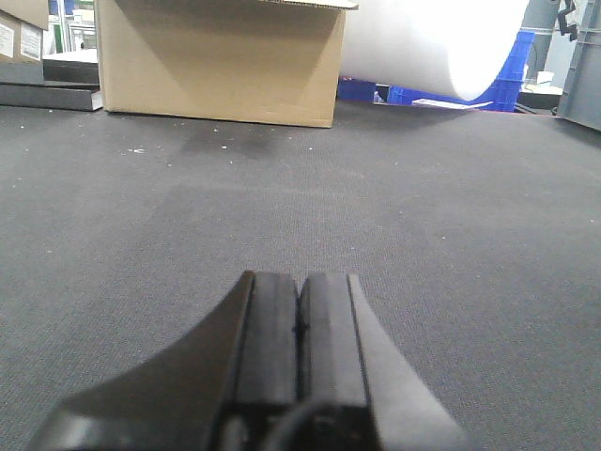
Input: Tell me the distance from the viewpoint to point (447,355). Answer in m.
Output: 0.321 m
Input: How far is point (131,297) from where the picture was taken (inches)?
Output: 13.8 in
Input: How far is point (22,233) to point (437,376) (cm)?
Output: 37.8 cm
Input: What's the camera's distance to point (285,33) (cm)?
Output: 87.0 cm
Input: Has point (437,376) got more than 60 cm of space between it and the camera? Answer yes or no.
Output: no
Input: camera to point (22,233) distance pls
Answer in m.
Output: 0.434 m
